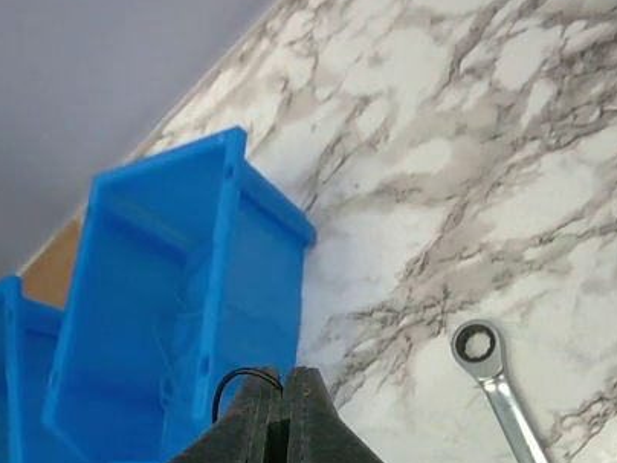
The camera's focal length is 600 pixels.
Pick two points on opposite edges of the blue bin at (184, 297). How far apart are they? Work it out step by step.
Real size: about 17.6 cm
Opposite edges: (72, 281), (298, 331)
Size in the image = sqrt((298 - 72)^2 + (331 - 281)^2) = 231 px
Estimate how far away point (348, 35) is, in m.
0.554
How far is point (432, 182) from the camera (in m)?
0.454
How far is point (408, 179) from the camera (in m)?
0.467
